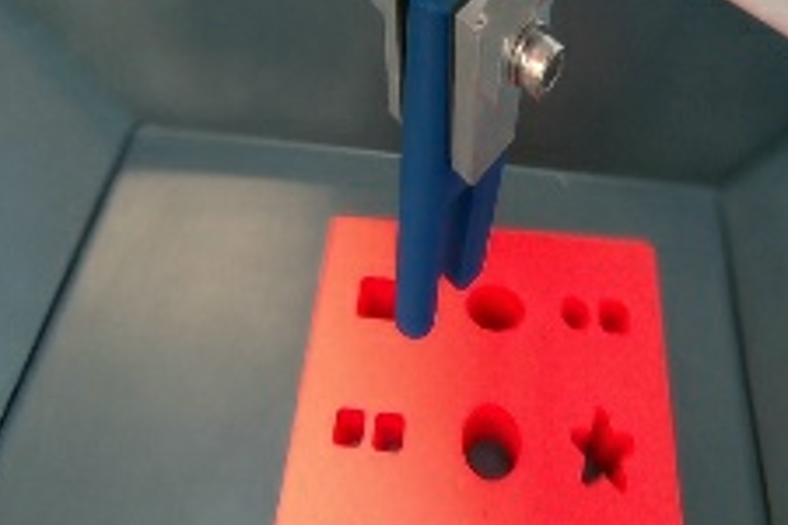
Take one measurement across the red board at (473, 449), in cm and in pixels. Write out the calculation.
True span ≈ 22.8 cm
Edges: (292, 449), (674, 449)
Span in pixels = 674 - 292 = 382 px
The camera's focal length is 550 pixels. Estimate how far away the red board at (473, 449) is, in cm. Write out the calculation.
Depth = focal length × true span / span in pixels = 550 × 22.8 / 382 = 32.8 cm
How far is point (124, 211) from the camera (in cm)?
47.4
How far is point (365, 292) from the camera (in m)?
0.386
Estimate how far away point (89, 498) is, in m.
0.371
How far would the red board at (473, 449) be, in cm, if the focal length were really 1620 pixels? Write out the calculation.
Depth = focal length × true span / span in pixels = 1620 × 22.8 / 382 = 96.7 cm
